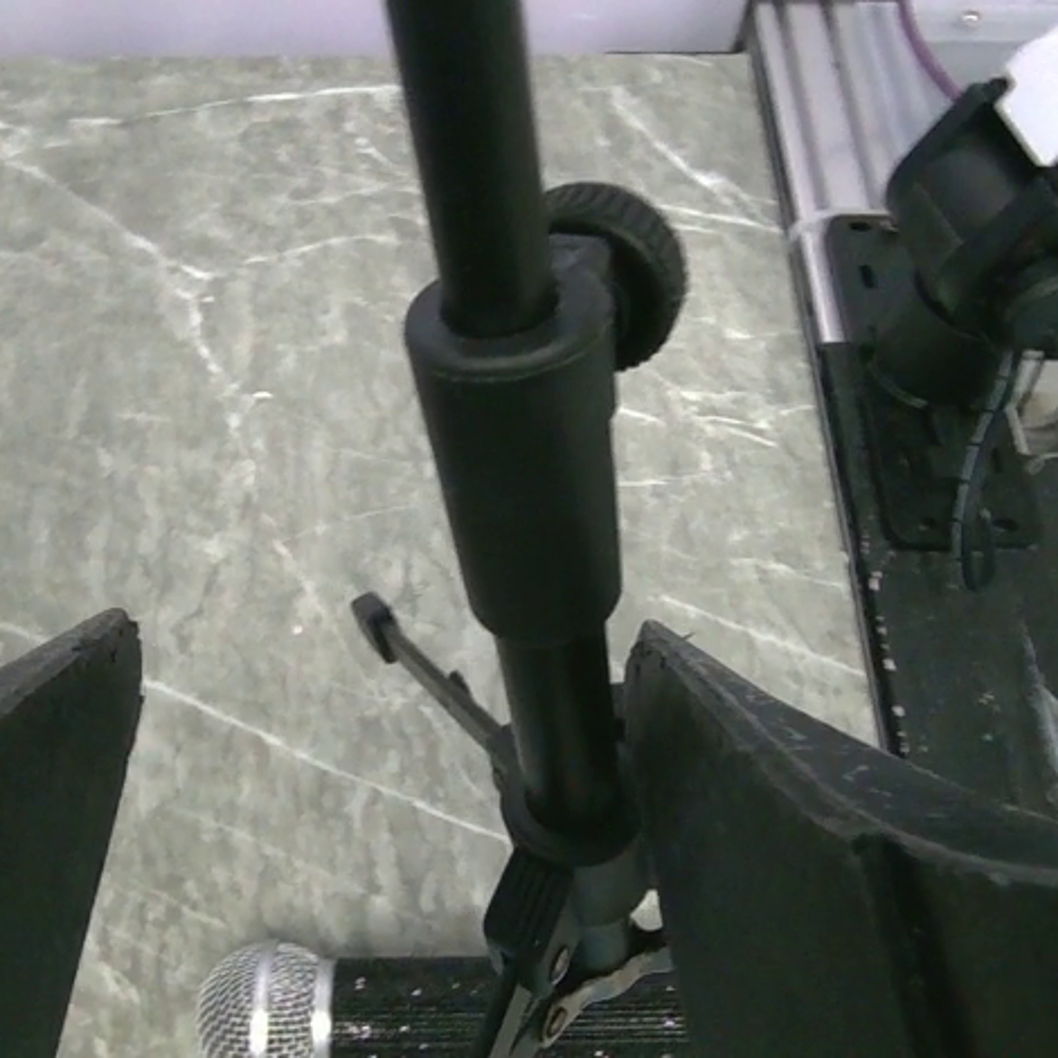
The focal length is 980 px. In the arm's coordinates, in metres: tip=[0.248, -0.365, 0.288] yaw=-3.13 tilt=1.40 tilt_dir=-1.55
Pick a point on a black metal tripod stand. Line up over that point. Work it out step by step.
Black metal tripod stand: pixel (548, 305)
Going straight down, the gripper lands at: (444, 901)
Error right in the image ≈ 0.021 m
Error up in the image ≈ 0.003 m
Image right, in the arm's axes = (cos(yaw), sin(yaw)) = (cos(-3.13), sin(-3.13)) = (-1.000, -0.012)
Image up, in the arm's axes = (-sin(yaw), cos(yaw)) = (0.012, -1.000)
Move = error right × image right + error up × image up = 0.021 × (-1.000, -0.012) + 0.003 × (0.012, -1.000) = (-0.021, -0.003) m
New position = tip + move = (0.248, -0.365) + (-0.021, -0.003) = (0.227, -0.368) m
Distance to move = √((-0.021)² + (-0.003)²) = 0.021 m
Lined up to begin with (within 0.02 m)? 0.021 ≥ 0.02, so no
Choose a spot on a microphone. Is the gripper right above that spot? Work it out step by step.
Microphone: pixel (296, 1002)
Going straight down, the gripper lands at: (444, 901)
Error right in the image ≈ -0.048 m
Error up in the image ≈ -0.039 m
Image right, in the arm's axes = (cos(yaw), sin(yaw)) = (cos(-3.13), sin(-3.13)) = (-1.000, -0.012)
Image up, in the arm's axes = (-sin(yaw), cos(yaw)) = (0.012, -1.000)
Move = error right × image right + error up × image up = -0.048 × (-1.000, -0.012) + (-0.039) × (0.012, -1.000) = (0.048, 0.040) m
New position = tip + move = (0.248, -0.365) + (0.048, 0.040) = (0.296, -0.325) m
Distance to move = √(0.048² + 0.040²) = 0.062 m
Lined up (within 0.02 m)? 0.062 ≥ 0.02, so no
